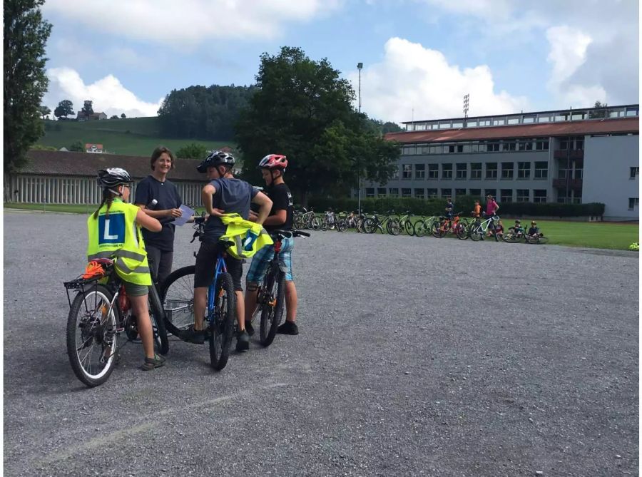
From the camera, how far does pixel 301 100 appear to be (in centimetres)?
5512

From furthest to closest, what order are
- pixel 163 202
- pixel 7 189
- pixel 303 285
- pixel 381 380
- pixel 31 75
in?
1. pixel 7 189
2. pixel 31 75
3. pixel 303 285
4. pixel 163 202
5. pixel 381 380

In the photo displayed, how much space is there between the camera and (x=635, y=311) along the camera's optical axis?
27.1ft

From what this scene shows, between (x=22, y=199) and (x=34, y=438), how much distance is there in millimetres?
70866

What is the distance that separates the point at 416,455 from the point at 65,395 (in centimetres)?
247

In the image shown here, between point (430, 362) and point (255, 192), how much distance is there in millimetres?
2101

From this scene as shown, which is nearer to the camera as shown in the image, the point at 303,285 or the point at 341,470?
the point at 341,470

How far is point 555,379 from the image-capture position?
5.15 m

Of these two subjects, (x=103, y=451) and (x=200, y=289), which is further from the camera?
(x=200, y=289)

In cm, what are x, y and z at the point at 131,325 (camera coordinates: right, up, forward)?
(-154, -71, 550)

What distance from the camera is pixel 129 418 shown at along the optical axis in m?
4.13

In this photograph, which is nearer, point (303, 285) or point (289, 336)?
point (289, 336)

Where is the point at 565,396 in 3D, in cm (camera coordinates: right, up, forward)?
(170, -110, 472)

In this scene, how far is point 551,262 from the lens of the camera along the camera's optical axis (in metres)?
14.8

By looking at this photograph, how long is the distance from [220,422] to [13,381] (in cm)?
185

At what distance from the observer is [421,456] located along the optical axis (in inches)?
142

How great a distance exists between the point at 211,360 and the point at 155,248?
1.31 metres

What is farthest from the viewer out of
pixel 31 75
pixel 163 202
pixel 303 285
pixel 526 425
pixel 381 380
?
pixel 31 75

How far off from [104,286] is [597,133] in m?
67.0

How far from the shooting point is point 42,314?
7363mm

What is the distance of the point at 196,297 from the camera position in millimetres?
5602

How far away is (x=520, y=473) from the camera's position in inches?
134

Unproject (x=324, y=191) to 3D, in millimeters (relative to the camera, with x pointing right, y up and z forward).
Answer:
(347, 4160, 59938)
